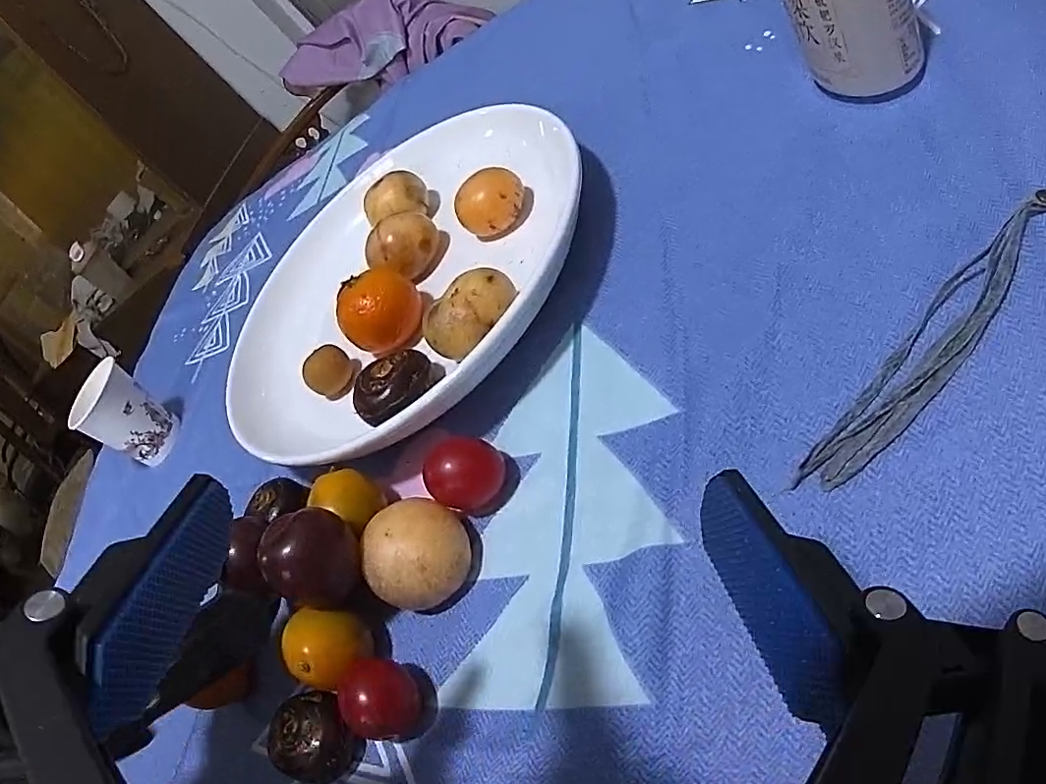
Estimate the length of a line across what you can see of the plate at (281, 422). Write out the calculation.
Real span ≈ 24.3 cm
Edges: (250, 452), (565, 124)
Span in the image = √((565 - 250)² + (452 - 124)²) = 455 px
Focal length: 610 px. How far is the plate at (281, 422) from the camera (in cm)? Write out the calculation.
Distance from the camera = focal length · real span / span in the image = 610 · 24.3 / 455 = 32.6 cm
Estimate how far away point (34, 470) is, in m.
1.80
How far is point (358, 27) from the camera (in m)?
1.09
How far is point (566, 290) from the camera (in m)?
0.28
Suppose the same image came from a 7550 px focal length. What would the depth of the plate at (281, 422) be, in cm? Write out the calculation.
Distance from the camera = focal length · real span / span in the image = 7550 · 24.3 / 455 = 403.2 cm
